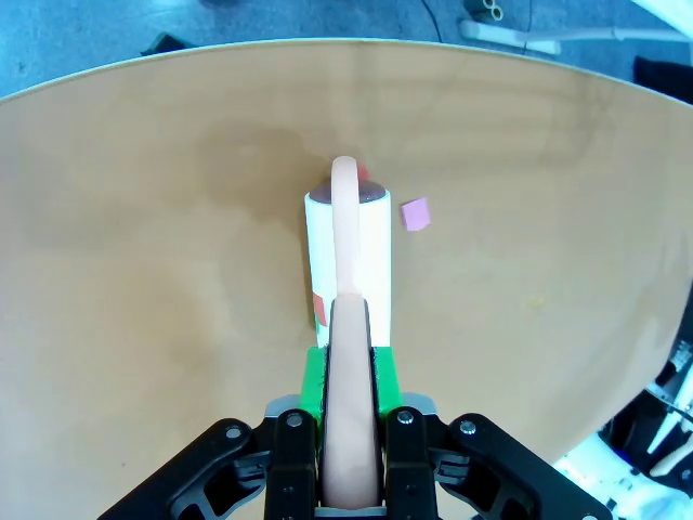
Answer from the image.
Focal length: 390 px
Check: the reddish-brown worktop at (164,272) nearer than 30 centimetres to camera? Yes.
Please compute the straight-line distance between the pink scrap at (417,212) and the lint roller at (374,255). 8.1 centimetres.
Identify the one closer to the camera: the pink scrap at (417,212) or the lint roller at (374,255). The lint roller.
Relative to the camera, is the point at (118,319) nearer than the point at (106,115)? No.
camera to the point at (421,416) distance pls 10.9 centimetres.
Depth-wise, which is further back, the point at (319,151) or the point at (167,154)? The point at (319,151).
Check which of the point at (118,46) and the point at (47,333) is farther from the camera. The point at (118,46).
